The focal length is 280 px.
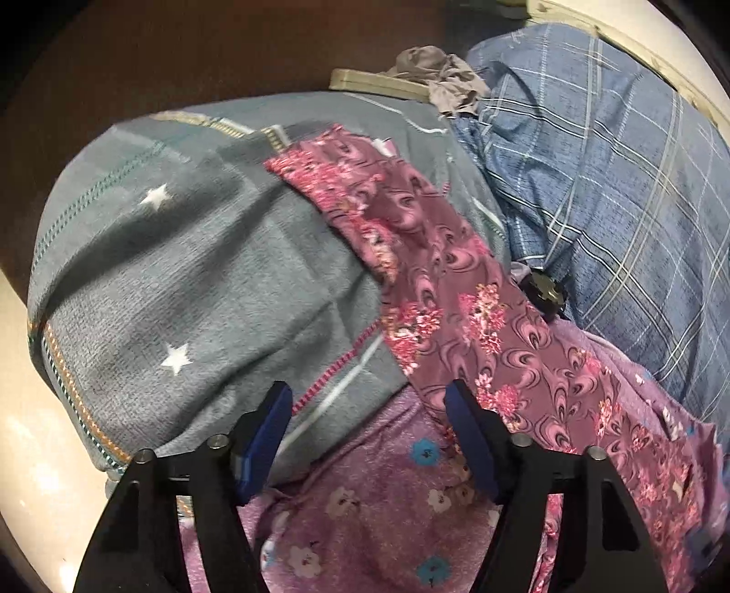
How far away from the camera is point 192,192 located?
0.132 metres

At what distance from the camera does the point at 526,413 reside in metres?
0.179

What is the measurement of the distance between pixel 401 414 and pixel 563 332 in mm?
221

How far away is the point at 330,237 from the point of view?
0.180 meters

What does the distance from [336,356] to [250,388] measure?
55 mm

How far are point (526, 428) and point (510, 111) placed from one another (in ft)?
1.177

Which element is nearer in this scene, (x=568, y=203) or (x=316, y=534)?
(x=316, y=534)

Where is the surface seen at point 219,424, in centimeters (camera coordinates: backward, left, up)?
(-11.7, 7.3, -5.5)

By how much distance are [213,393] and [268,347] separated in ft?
0.124

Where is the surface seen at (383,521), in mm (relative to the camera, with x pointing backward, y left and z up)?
(-124, -8, -114)

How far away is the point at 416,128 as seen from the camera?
274 millimetres

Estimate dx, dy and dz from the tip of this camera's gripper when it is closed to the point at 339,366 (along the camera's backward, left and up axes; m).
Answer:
(-0.034, 0.017, 0.003)

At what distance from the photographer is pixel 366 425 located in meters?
0.163

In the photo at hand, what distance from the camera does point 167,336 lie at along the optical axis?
0.113 metres

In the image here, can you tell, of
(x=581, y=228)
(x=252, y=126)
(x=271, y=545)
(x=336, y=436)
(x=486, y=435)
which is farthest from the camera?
(x=581, y=228)

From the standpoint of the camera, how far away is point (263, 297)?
145 mm

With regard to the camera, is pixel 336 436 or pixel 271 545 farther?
pixel 336 436

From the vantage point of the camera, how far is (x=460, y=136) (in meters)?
0.292

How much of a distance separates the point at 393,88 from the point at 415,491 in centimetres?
47.1

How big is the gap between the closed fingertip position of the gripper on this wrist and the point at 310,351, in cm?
4.3

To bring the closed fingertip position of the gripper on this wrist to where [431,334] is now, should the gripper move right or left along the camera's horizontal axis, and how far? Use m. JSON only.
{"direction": "right", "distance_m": 0.044}

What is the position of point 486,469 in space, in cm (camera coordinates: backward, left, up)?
(-6.9, -3.5, -4.6)

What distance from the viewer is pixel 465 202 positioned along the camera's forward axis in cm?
26.4

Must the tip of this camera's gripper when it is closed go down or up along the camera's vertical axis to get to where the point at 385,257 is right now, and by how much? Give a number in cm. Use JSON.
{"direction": "up", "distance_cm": 7.1}

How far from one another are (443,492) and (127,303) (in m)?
0.203

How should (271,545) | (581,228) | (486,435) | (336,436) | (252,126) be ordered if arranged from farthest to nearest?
(581,228) > (252,126) > (336,436) > (271,545) > (486,435)

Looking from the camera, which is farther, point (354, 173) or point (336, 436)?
point (354, 173)
